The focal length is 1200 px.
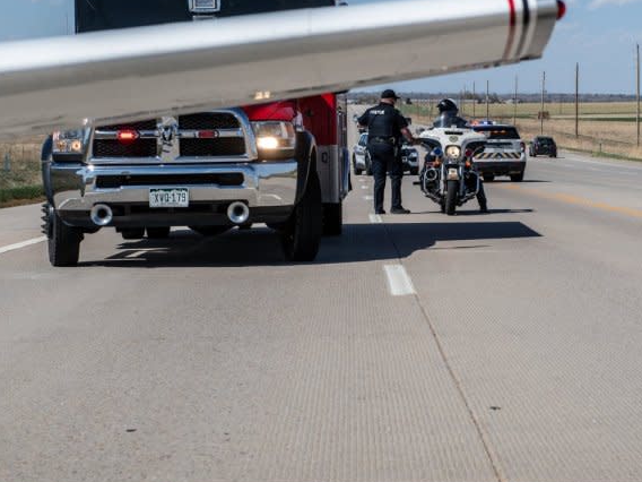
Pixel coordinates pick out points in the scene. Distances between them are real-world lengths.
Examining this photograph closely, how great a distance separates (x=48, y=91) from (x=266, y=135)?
8.74 metres

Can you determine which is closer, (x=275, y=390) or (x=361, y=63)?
(x=361, y=63)

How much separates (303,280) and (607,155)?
6923 cm

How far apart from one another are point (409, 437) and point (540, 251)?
813cm

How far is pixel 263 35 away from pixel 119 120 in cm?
64

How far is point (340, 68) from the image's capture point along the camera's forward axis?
272cm

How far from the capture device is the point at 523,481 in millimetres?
4617

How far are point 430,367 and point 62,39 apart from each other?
4.49 meters

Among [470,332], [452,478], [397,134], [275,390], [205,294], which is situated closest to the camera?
[452,478]

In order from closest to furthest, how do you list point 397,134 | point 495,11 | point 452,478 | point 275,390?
1. point 495,11
2. point 452,478
3. point 275,390
4. point 397,134

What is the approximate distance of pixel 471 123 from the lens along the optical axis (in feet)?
115

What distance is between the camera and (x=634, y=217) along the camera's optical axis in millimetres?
18587

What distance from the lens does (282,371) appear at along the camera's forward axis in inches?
266

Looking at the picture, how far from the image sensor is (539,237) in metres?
15.0

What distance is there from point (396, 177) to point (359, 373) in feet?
42.3

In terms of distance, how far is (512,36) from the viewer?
2.63 m

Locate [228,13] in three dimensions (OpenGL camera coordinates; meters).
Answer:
(-1.01, 2.51, -13.21)

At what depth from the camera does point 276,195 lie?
11.3 metres

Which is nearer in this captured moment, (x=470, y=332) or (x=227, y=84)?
(x=227, y=84)

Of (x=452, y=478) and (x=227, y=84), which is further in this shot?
(x=452, y=478)

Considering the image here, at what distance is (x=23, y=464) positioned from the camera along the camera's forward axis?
16.4ft

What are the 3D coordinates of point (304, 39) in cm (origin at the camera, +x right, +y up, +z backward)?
(-4, 43, -258)

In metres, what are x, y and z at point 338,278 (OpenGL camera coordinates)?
(0.16, -0.34, -10.92)
